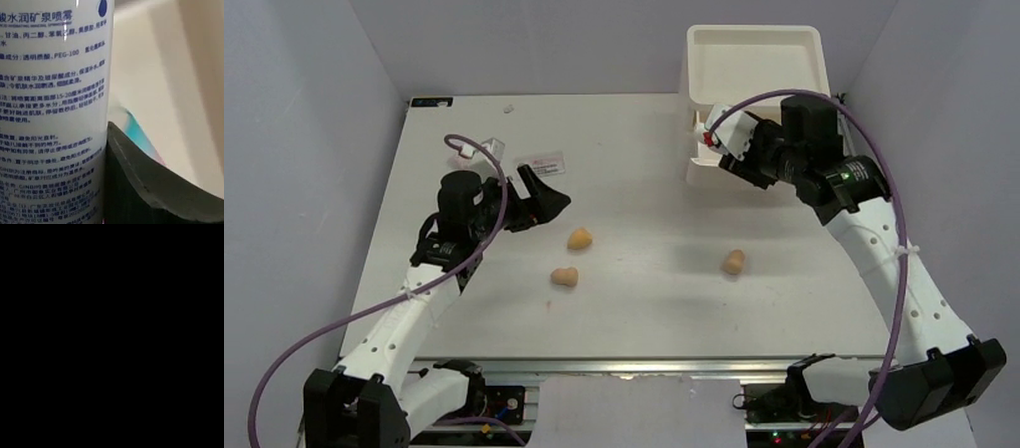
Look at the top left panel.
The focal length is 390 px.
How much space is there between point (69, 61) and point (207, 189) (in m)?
0.330

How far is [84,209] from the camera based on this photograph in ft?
0.382

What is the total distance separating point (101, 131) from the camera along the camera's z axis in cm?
11.1

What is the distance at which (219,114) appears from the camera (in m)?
0.382

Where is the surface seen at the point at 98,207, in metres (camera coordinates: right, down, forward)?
(-0.004, 0.029, 0.124)

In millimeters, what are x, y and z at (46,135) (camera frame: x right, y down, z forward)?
(-16, 6, 97)

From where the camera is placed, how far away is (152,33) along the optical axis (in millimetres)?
345

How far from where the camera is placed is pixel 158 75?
1.170 ft

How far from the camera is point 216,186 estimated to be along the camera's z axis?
1.311 ft

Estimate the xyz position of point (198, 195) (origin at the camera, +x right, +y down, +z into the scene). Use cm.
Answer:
(1.6, 1.6, 8.1)

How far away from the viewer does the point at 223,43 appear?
350 mm

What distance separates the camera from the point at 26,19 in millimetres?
83

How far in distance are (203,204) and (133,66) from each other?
0.903ft

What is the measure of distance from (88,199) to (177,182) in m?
0.036

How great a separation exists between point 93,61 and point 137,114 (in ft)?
0.826

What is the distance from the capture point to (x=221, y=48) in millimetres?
353
